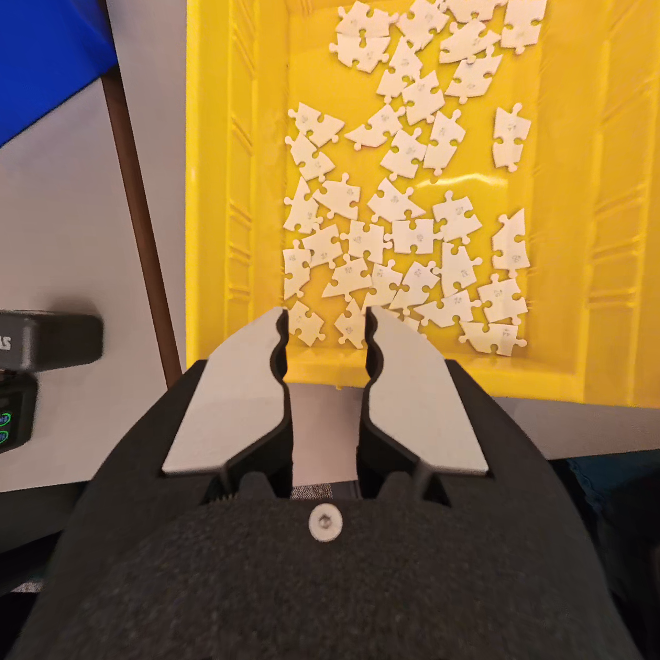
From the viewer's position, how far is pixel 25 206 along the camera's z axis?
0.284 meters

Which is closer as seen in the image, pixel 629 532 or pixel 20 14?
pixel 20 14

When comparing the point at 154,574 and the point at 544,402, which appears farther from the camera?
the point at 544,402

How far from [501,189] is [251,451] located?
0.766ft

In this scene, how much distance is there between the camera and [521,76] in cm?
19.3

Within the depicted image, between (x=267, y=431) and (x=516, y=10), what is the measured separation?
12.18 inches

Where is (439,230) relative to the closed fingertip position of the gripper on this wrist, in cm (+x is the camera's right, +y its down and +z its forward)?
(8.3, -6.5, 6.4)

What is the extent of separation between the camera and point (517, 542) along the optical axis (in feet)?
0.163

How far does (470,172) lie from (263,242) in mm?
158

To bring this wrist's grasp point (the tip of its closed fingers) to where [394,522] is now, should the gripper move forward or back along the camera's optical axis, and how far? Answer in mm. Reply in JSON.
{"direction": "back", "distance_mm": 94}

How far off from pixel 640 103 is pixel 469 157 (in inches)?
3.46

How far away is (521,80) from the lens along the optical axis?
0.194 m

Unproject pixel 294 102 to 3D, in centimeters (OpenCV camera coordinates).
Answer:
(-2.9, -18.0, 22.0)

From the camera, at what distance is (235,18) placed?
150 mm

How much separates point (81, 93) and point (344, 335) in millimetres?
348

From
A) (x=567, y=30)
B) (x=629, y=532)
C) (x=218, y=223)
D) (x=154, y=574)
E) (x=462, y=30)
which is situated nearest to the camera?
(x=154, y=574)

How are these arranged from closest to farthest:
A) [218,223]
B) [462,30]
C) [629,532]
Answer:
[218,223] → [462,30] → [629,532]

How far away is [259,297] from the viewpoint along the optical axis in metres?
0.190

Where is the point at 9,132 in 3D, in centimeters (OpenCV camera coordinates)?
(-31.9, -19.6, 27.6)

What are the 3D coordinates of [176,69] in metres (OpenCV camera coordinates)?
(-0.132, -0.225, 0.239)

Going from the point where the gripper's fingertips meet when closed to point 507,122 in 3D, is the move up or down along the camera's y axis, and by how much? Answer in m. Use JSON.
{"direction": "up", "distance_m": 0.136}

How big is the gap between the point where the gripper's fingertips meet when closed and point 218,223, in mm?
74

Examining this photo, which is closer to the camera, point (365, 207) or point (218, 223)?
point (218, 223)

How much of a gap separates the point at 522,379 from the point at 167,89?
0.355m

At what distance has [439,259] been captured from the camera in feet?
0.683

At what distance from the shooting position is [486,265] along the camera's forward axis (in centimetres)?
20.3

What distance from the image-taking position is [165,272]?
9.70 inches
